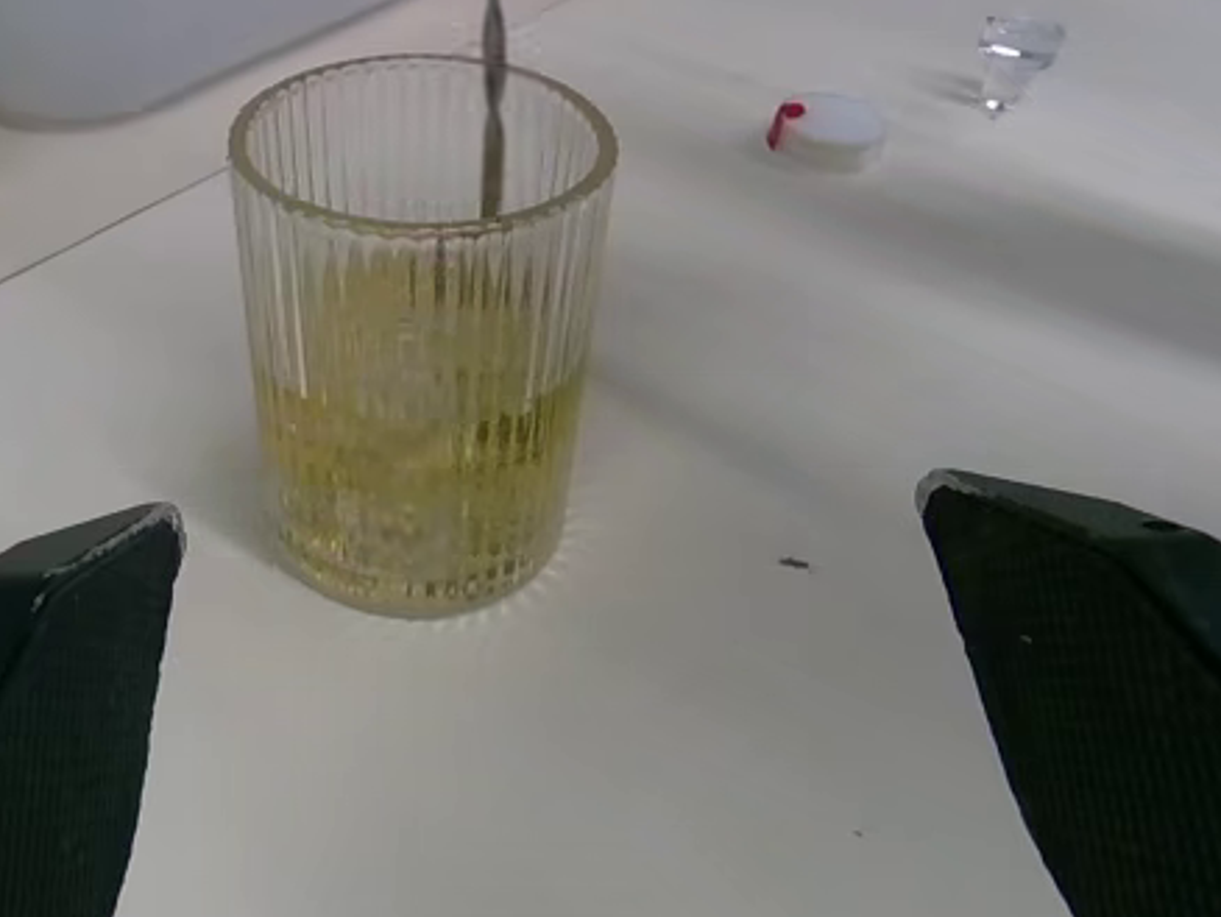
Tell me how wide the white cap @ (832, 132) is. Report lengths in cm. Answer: Probably around 3.8 centimetres.
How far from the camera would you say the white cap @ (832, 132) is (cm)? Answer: Close to 38.2 centimetres.
